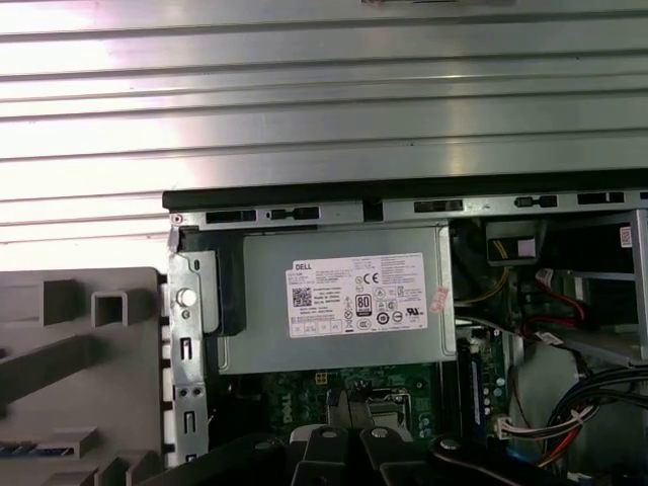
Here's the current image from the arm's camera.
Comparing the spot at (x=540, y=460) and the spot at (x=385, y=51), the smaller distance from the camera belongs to the spot at (x=540, y=460).
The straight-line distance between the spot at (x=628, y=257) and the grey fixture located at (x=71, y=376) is 0.449 meters.
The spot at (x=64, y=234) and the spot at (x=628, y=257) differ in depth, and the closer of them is the spot at (x=628, y=257).
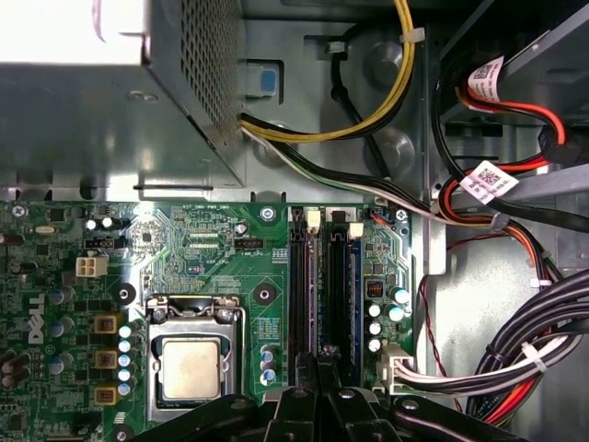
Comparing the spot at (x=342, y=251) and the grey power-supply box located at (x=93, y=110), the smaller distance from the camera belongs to the grey power-supply box located at (x=93, y=110).
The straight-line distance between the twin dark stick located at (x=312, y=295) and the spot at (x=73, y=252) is 0.130 meters.
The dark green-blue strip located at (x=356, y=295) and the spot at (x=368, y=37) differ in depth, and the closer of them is the dark green-blue strip located at (x=356, y=295).
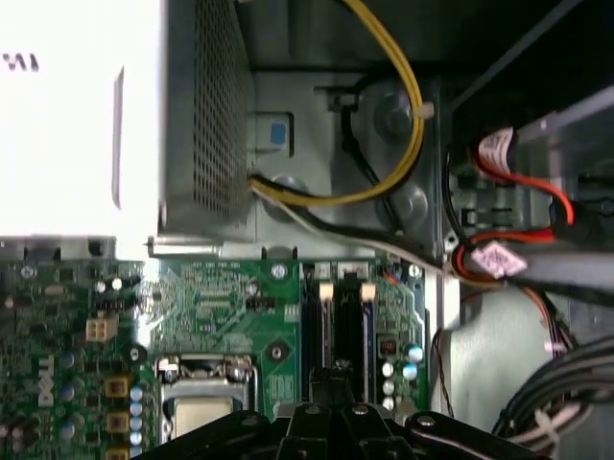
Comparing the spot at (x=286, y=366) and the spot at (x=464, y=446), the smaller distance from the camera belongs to the spot at (x=464, y=446).
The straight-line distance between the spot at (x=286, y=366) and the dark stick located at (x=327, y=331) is 0.030 meters.
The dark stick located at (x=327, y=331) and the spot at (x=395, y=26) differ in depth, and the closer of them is the spot at (x=395, y=26).
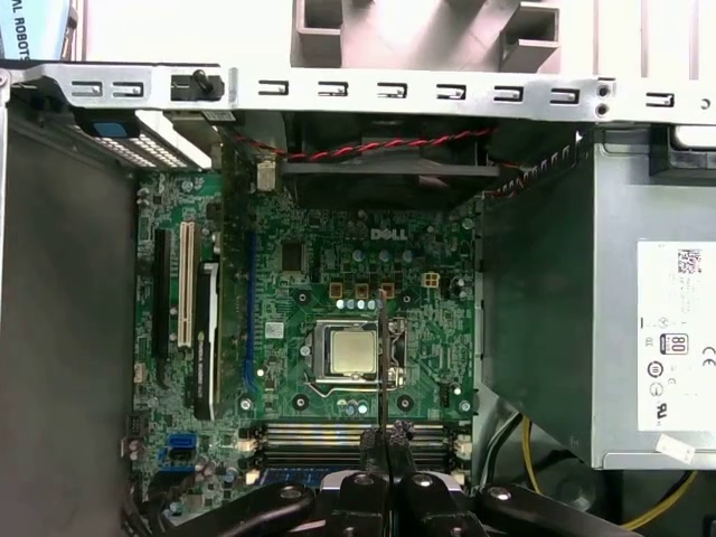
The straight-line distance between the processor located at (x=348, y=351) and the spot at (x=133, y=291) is 0.160 meters.
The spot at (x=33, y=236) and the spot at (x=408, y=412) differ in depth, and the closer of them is the spot at (x=33, y=236).
